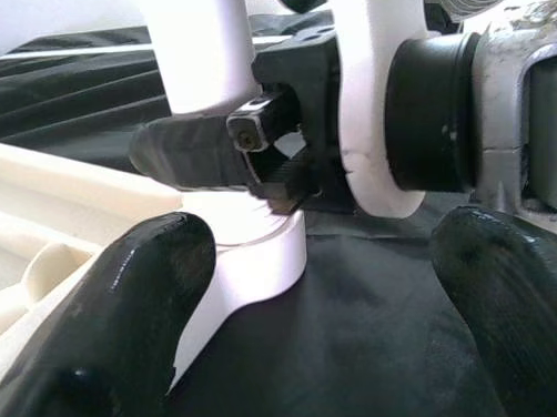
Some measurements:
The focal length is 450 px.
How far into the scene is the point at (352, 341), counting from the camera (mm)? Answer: 195 millimeters
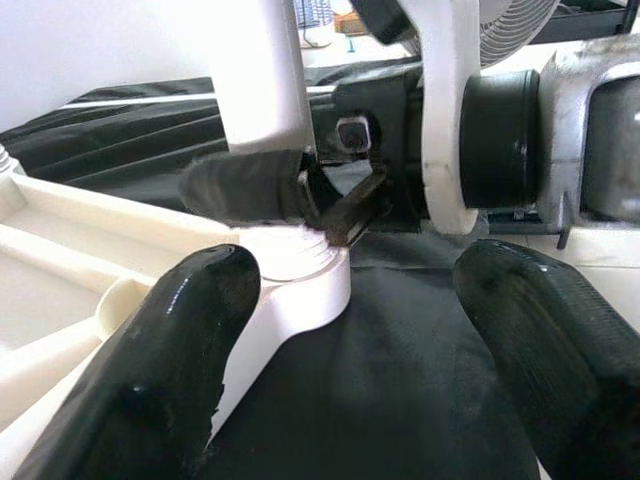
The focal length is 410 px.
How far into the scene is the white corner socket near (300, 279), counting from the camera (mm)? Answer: 196 millimeters
